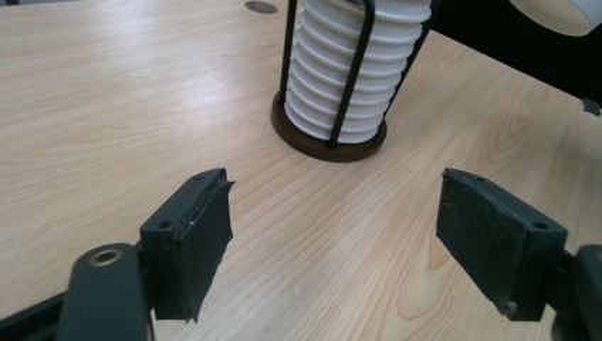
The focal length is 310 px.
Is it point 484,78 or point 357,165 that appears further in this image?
point 484,78

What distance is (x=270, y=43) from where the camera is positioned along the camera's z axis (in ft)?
1.260

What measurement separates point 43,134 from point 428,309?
0.280 metres

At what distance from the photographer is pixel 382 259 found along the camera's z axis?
7.79 inches

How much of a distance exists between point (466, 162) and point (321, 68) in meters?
0.171

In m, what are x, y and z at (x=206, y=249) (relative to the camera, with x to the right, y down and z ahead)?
(-0.025, 0.021, 0.080)

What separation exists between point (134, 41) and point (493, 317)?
1.298 feet

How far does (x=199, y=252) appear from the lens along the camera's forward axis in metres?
0.075

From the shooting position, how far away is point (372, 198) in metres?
0.233

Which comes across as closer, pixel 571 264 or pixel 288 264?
pixel 571 264

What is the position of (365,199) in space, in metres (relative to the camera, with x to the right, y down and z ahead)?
(0.048, 0.022, 0.231)

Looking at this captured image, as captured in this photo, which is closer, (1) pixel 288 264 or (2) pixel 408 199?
(1) pixel 288 264

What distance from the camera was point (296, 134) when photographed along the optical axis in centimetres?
25.2

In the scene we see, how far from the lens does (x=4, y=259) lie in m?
0.155

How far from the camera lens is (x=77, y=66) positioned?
27.6cm

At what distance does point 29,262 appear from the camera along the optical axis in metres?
0.156

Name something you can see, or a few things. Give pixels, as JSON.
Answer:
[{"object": "wire holder", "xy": [327, 134]}]

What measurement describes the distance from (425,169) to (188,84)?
23.1cm
